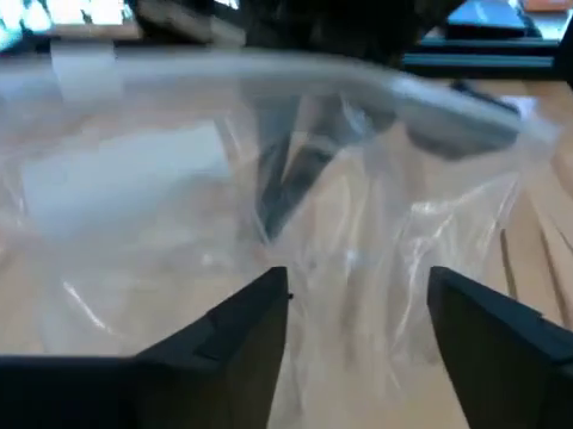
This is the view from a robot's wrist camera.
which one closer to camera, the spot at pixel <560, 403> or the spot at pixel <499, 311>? The spot at pixel <560, 403>.
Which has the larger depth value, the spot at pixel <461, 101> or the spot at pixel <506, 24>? The spot at pixel <506, 24>.
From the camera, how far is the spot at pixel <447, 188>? 34.2cm.
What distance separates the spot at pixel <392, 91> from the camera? 17.4cm.
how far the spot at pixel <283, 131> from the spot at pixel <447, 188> 22.2cm.
